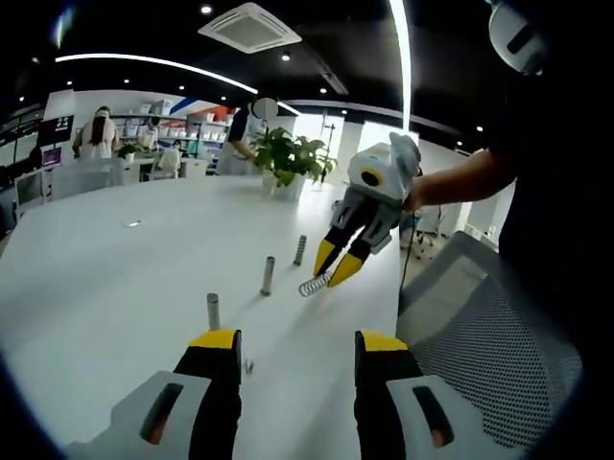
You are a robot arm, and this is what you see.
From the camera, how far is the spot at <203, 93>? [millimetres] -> 3663
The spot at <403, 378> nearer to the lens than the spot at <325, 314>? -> Yes
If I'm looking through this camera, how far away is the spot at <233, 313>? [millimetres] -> 229
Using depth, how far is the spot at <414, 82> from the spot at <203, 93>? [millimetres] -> 4698
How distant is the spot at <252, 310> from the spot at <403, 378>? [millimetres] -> 218
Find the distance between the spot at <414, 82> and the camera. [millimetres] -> 2342
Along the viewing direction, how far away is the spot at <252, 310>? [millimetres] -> 244
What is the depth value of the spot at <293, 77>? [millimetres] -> 3407
